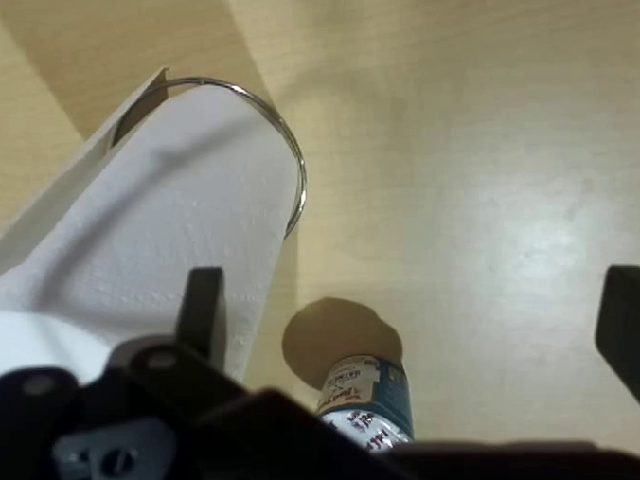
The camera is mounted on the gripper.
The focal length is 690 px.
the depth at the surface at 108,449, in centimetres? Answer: 11.1cm
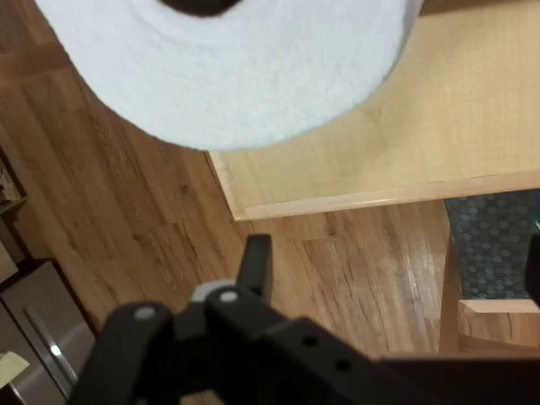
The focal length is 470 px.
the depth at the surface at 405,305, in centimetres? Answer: 151.6cm
